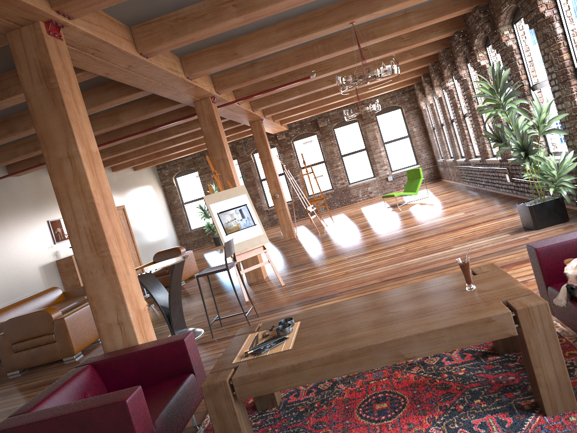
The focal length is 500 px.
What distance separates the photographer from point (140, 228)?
49.9ft

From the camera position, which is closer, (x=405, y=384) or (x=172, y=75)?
(x=405, y=384)

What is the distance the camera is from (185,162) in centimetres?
1764

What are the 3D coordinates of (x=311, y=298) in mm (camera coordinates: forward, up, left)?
(5988, -1260, -274)

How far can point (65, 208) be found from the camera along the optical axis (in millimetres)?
3726

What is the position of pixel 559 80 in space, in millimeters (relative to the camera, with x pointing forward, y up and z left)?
(5954, 1348, -3236)

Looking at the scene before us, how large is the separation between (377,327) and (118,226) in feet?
7.40

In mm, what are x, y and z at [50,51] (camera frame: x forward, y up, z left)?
(3682, 1046, 1756)

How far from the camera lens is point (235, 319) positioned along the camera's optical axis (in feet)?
19.9

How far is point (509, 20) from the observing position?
7185 millimetres

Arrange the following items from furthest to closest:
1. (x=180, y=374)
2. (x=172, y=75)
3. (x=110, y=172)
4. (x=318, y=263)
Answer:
(x=110, y=172)
(x=318, y=263)
(x=172, y=75)
(x=180, y=374)

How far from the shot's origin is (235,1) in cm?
493

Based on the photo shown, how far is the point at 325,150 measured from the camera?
17.0m

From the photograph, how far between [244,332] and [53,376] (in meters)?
3.83

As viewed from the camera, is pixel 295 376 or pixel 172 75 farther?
pixel 172 75

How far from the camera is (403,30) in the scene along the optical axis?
25.0 ft

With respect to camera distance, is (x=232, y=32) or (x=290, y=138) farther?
(x=290, y=138)

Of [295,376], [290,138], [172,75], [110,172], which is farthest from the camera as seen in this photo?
[290,138]

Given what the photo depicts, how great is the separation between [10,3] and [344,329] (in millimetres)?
2991

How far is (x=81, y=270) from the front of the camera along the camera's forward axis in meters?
3.74

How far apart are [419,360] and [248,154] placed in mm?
14376

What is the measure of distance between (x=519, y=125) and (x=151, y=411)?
554cm

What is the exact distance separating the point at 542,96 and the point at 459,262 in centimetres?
522
